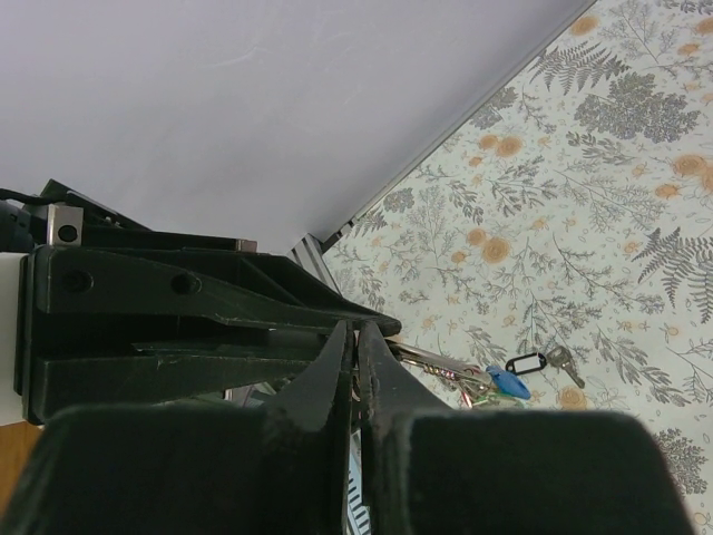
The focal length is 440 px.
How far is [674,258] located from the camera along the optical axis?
47.3cm

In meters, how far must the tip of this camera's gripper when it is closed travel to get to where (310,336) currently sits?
0.04

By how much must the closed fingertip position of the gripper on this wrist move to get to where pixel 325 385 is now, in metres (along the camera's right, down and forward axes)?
(-0.006, 0.004, -0.061)

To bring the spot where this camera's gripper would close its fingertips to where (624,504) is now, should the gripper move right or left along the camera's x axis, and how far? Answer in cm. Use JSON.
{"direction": "right", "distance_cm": 1.9}

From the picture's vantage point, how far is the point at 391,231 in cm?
74.5

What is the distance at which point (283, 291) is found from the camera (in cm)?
18.3

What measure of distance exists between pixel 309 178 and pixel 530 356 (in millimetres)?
491

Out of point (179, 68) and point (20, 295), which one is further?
point (179, 68)

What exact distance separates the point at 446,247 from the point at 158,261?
538 millimetres

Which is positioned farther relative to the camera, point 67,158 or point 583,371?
point 67,158

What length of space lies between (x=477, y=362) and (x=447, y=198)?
277mm

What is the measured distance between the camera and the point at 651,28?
61.7cm

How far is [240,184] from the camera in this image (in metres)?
0.76

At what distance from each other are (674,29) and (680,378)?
1.593 feet

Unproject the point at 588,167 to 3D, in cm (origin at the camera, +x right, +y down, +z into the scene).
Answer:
(30.6, -14.1, 58.1)

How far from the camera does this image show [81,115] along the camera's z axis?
600 millimetres

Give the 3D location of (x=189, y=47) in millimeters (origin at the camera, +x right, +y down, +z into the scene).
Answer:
(-235, -310, 595)

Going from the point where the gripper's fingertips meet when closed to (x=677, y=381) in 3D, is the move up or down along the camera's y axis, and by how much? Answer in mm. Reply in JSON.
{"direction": "down", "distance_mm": 89}

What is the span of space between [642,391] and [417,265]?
33.9 centimetres

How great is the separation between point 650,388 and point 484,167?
0.39 metres

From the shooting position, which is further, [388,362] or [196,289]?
[196,289]

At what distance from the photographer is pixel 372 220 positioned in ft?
2.57

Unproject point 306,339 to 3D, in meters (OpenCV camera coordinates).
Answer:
(-0.022, 0.028, 0.184)

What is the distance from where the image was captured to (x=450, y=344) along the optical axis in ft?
1.92

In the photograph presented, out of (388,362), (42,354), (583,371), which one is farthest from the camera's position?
(583,371)

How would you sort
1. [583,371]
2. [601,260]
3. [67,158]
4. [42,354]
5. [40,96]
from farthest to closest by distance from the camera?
[67,158], [40,96], [601,260], [583,371], [42,354]

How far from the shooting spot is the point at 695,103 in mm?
533
